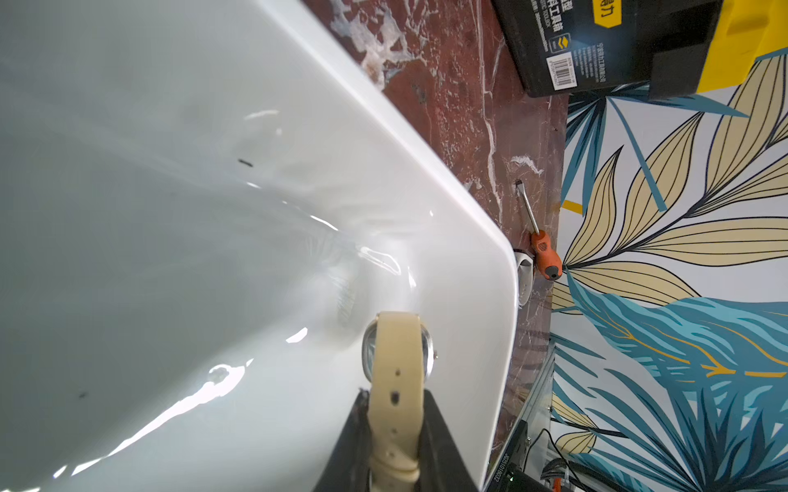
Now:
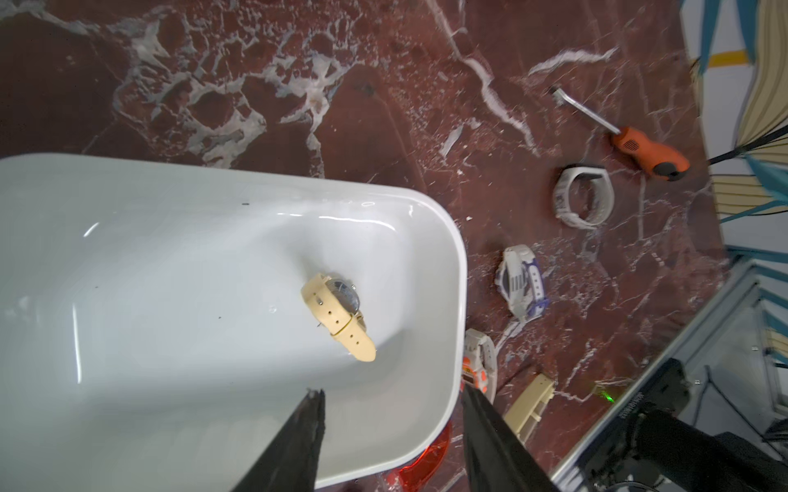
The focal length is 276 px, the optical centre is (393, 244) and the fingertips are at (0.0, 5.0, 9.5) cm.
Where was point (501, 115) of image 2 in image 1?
[492, 185]
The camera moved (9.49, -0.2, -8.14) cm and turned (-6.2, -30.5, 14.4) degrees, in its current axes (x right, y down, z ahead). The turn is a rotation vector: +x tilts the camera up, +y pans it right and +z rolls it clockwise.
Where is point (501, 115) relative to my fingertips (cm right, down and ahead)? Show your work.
Same point in image 1: (492, 185)
Lens distortion: small
Without the rotation = (492, 185) rotated by (6.2, 30.5, -14.4) degrees = (696, 58)
Shift in x = 696 − 501 = 195 px
Pixels from centre = 696 − 393 = 303 px
Depth = (focal length × move right − pixels from centre × move ahead) / shift = (276 × 9.49 − 303 × (-8.14)) / 195 = (2619.24 − (-2466.42)) / 195 = 5085.66 / 195 = 26.1 cm
Right of the camera ≈ 10.2 cm
Down from the camera ≈ -11.5 cm
From the fingertips = (right, down, depth) − fingertips = (10.2, -11.5, 26.1) − (0.0, 5.0, 9.5) = (10.2, -16.5, 16.6) cm
Between the fingers? no
